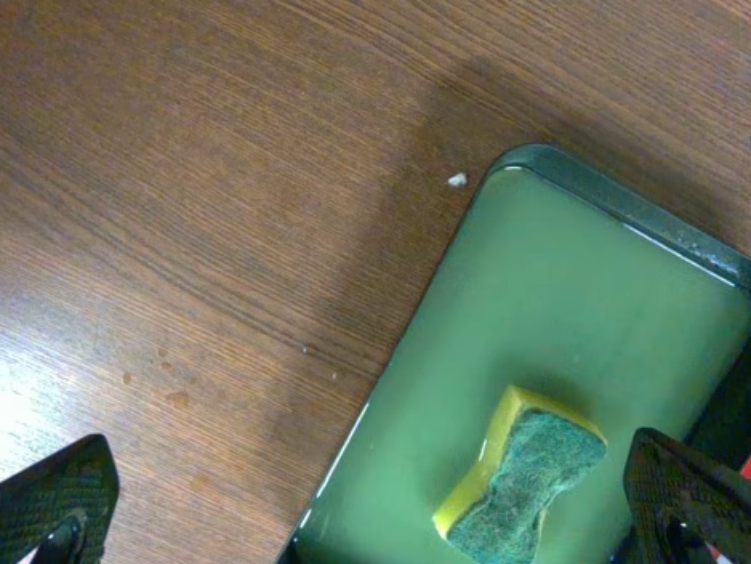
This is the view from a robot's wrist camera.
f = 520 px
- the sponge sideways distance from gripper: 8.9 centimetres to the right.
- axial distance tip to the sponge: 13.2 centimetres.
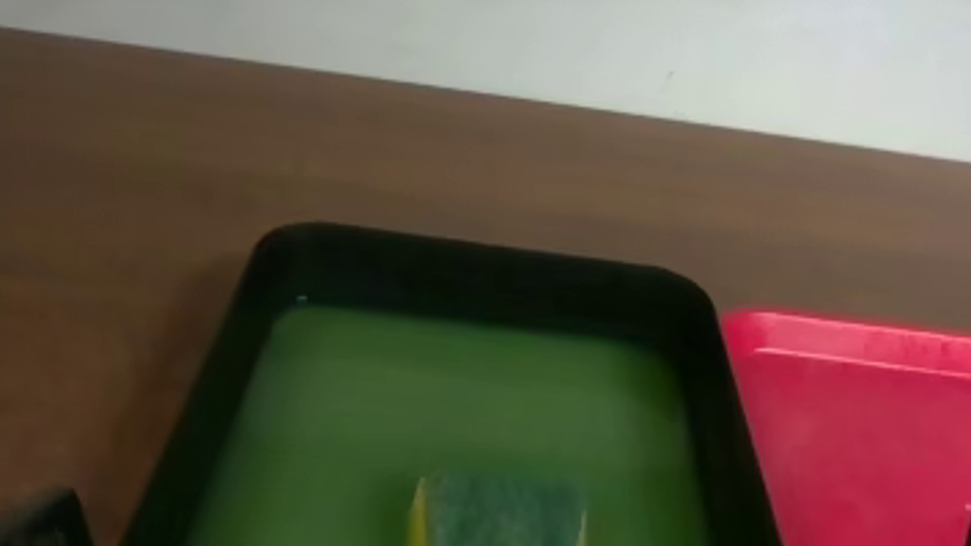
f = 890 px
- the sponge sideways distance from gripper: 1.3 centimetres to the left.
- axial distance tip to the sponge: 13.0 centimetres.
